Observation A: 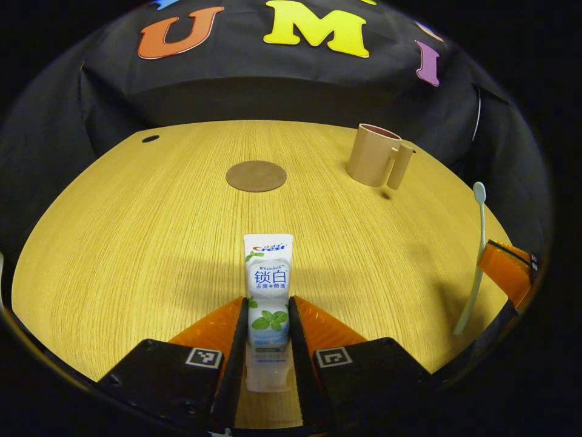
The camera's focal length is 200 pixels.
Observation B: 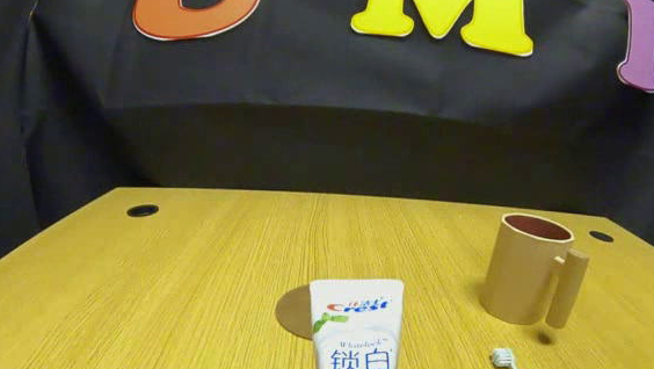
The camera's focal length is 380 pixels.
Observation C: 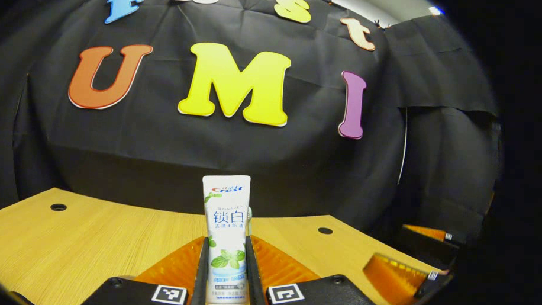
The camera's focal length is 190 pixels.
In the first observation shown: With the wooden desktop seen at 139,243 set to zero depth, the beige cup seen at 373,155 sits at 92 millimetres.
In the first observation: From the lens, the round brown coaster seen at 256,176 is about 283 millimetres away.
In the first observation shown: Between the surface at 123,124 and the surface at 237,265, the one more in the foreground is the surface at 237,265.
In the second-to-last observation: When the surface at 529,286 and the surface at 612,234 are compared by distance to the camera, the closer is the surface at 529,286.
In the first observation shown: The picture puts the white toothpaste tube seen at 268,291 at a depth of 127 millimetres.
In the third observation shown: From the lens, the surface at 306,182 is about 635 millimetres away.
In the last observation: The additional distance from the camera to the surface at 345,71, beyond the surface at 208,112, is 160 millimetres.
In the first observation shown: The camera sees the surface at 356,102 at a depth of 509 millimetres.
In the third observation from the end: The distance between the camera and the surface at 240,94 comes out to 446 millimetres.
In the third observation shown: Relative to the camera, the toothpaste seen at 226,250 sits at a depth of 111 millimetres.
